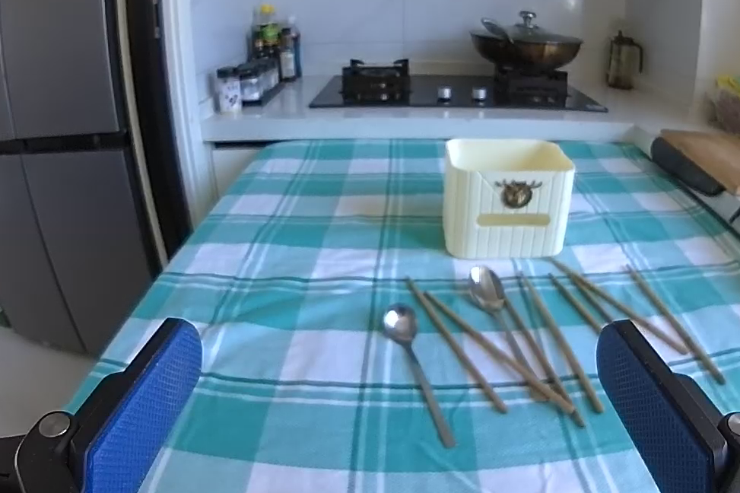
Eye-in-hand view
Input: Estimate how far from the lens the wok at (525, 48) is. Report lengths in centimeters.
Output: around 113.2 centimeters
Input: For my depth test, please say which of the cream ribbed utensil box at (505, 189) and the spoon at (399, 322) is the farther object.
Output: the cream ribbed utensil box
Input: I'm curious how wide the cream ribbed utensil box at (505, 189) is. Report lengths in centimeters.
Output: around 16.4 centimeters
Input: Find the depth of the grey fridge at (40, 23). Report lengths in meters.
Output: around 0.879 meters
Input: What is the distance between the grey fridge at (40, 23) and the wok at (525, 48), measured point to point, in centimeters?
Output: around 125.5 centimeters
